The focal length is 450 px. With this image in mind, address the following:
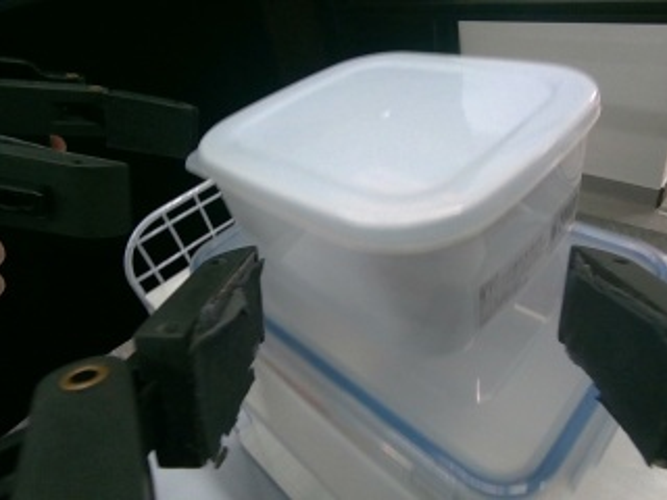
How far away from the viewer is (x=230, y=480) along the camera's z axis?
0.427 metres

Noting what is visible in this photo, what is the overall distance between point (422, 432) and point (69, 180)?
12.5cm

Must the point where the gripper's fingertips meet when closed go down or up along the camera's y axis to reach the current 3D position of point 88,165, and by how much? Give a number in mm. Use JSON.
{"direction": "up", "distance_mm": 30}

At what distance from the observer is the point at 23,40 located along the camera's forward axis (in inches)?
37.10

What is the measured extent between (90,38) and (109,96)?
991 millimetres

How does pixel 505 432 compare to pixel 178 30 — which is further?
pixel 178 30

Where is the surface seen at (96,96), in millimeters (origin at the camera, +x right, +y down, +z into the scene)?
(-98, -64, 198)

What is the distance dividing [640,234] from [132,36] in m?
1.531

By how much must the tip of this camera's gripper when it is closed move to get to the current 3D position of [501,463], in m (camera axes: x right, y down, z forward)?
(0.028, 0.054, 0.013)

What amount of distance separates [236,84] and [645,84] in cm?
121.6

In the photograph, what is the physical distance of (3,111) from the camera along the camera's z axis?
0.614ft

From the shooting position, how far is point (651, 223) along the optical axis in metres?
1.387

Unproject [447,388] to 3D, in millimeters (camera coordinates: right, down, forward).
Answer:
(38, 46, 147)

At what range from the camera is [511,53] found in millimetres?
1546

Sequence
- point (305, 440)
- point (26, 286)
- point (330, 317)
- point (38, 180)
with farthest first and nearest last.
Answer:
point (26, 286), point (305, 440), point (330, 317), point (38, 180)

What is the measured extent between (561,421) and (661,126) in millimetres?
1595

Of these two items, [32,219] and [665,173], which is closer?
[32,219]

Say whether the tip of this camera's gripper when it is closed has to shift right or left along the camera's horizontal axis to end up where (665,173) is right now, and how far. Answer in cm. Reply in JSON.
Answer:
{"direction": "right", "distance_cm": 109.1}

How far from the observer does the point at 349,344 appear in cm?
17.0

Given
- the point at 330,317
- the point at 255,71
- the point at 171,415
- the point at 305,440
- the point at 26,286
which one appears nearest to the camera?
the point at 171,415

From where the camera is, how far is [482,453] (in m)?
0.127

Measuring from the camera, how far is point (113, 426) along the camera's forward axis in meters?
0.054

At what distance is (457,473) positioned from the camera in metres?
0.125

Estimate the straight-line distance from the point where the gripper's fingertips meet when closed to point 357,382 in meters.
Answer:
0.061

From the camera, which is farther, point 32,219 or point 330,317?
point 330,317

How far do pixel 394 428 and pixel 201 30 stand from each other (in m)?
1.230

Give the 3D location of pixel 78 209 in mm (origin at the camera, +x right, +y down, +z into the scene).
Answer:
(-71, -11, 132)
